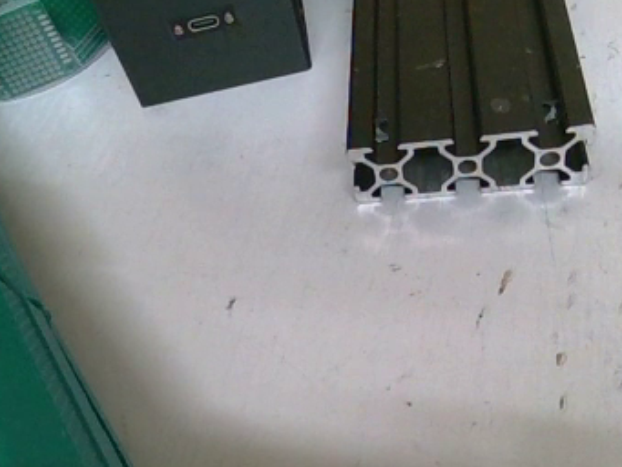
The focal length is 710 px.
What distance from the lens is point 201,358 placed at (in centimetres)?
17.2

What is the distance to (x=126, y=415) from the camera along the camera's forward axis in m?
0.166

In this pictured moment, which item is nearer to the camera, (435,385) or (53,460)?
(53,460)

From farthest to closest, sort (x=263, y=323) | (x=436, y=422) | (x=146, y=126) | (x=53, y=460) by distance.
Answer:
(x=146, y=126)
(x=263, y=323)
(x=436, y=422)
(x=53, y=460)

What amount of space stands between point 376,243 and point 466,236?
0.023 meters

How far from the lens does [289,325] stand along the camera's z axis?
0.569ft

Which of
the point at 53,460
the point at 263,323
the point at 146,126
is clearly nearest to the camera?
the point at 53,460

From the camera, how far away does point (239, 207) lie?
0.202m

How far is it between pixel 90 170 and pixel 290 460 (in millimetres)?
121

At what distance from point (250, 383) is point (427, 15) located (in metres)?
0.116

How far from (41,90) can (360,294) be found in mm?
152

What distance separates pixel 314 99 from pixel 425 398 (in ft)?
0.354

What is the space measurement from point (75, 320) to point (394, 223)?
0.291ft

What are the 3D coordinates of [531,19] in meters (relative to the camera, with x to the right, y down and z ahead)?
(0.061, -0.058, 0.201)

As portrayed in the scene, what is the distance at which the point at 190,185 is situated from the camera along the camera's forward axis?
0.213 metres

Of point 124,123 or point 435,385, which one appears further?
point 124,123

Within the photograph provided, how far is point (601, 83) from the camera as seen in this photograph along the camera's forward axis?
20.5 centimetres

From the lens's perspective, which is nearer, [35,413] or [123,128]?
[35,413]

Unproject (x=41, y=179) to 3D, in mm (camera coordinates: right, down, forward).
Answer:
(-86, -17, 228)

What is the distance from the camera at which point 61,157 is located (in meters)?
0.234

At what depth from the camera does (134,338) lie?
181mm

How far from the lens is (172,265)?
19.4cm

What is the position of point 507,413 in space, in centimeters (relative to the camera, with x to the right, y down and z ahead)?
(4.2, 3.8, 14.8)
